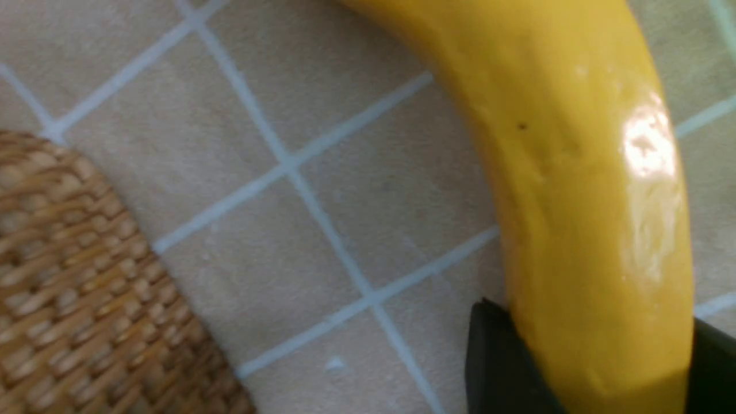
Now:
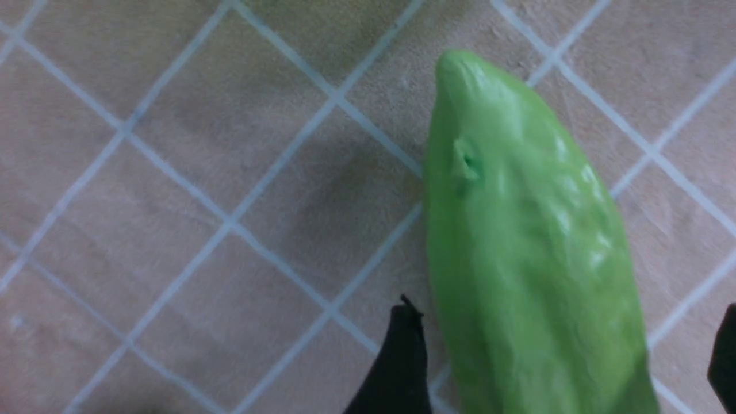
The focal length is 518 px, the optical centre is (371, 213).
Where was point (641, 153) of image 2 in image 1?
out of view
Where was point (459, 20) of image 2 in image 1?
out of view
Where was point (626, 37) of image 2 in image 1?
out of view
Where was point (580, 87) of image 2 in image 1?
out of view
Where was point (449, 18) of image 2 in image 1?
out of view
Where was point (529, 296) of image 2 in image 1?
out of view
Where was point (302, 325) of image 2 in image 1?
out of view
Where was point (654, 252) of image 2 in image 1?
out of view
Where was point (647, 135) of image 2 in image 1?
out of view
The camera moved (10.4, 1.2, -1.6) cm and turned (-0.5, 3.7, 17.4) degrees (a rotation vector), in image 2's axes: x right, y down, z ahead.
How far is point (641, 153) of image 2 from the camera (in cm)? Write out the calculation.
In image 1: out of view, so can't triangulate
Estimated depth ≈ 15.0 cm
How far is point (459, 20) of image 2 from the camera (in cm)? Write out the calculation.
In image 1: out of view, so can't triangulate
Estimated depth ≈ 14.6 cm
